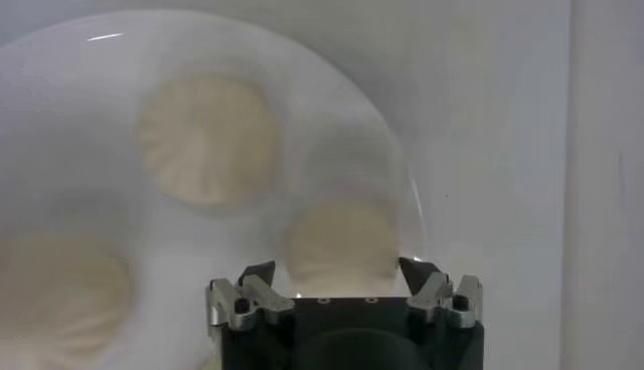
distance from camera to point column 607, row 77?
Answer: Around 32.7 cm.
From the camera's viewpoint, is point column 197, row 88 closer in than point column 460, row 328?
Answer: No.
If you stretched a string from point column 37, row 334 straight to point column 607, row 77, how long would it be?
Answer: Around 49.8 cm.
